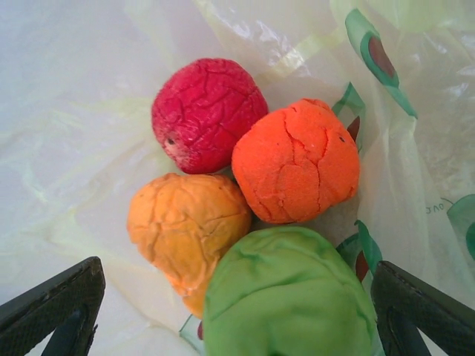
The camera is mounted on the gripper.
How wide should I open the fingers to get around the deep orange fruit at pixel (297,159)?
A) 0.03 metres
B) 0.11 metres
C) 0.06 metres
C

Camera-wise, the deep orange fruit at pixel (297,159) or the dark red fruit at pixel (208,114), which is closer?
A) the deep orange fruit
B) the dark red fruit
A

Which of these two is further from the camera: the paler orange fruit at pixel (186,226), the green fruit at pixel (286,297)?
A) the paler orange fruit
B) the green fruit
A

